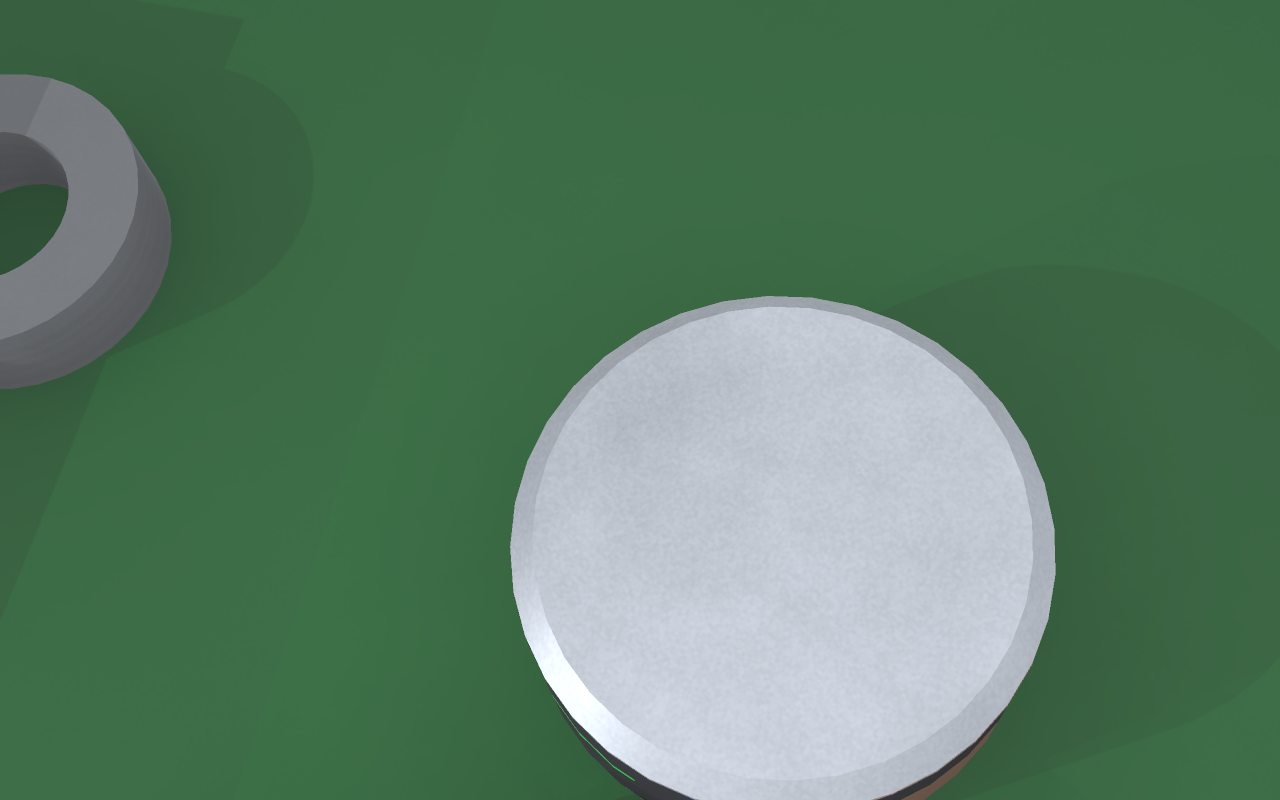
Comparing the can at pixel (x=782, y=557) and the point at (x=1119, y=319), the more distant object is the point at (x=1119, y=319).
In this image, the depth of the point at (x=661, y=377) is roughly 26 cm.
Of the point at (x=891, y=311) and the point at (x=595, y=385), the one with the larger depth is the point at (x=891, y=311).
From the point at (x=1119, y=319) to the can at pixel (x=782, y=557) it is 9 cm.
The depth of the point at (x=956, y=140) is 32 cm.
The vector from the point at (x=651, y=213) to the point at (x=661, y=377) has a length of 6 cm.
